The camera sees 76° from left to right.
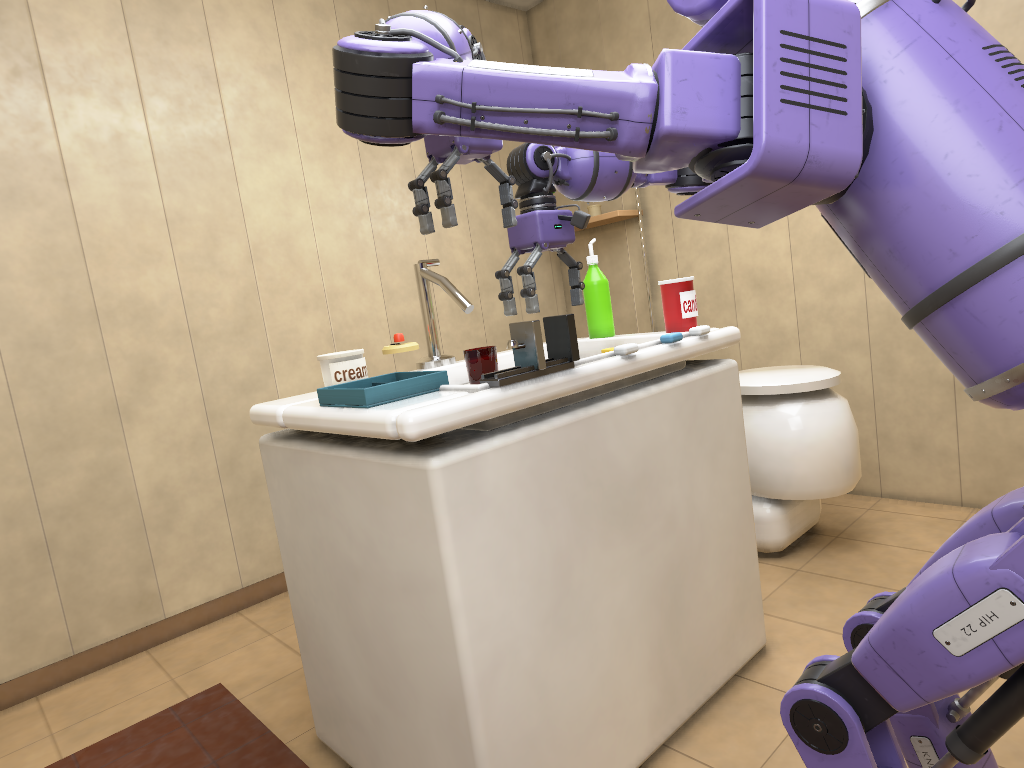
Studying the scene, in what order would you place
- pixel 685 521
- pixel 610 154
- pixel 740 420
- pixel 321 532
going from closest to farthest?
pixel 610 154 < pixel 321 532 < pixel 685 521 < pixel 740 420

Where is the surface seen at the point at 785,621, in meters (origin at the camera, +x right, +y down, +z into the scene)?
(0.784, 0.681, 1.886)

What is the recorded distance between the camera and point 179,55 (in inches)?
94.32

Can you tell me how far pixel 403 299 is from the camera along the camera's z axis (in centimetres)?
303.6

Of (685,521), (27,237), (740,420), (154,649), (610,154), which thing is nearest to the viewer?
(610,154)

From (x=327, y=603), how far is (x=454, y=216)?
943mm

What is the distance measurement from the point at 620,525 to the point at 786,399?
1.131 meters

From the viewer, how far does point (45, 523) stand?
2.117 m

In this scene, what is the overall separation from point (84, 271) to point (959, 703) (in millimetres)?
2545

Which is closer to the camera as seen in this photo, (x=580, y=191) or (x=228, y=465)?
(x=580, y=191)

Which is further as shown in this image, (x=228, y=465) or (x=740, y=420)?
(x=228, y=465)

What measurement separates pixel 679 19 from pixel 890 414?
1940 mm

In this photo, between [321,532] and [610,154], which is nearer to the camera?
[610,154]

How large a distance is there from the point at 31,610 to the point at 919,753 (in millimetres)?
2411

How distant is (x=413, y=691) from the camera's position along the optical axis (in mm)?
1222

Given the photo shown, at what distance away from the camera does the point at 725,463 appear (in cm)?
162.8

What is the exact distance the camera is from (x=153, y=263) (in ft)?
7.657

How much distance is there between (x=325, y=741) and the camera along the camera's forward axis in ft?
5.276

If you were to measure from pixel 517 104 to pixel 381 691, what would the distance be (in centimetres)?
115.6

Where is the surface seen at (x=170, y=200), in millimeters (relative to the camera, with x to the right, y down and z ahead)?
(-1232, -662, 2372)

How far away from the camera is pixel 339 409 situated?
46.71 inches

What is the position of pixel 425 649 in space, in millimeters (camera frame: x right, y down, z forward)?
(-152, 468, 1159)

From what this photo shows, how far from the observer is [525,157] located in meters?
1.068
